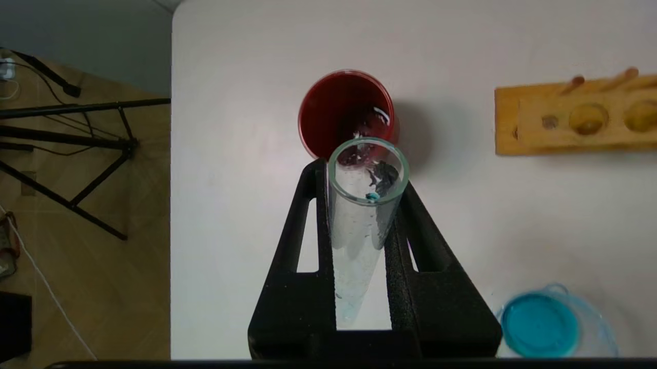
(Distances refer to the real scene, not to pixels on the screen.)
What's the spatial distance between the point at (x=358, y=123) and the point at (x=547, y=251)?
~22.2 centimetres
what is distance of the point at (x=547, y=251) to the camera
~30.7 centimetres
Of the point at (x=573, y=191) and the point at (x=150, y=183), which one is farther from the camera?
The point at (x=150, y=183)
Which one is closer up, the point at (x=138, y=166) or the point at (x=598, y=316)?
The point at (x=598, y=316)
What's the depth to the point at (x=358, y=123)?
~36.3 centimetres
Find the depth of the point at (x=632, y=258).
~28.7 centimetres
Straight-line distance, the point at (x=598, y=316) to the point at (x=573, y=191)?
~11.3 centimetres
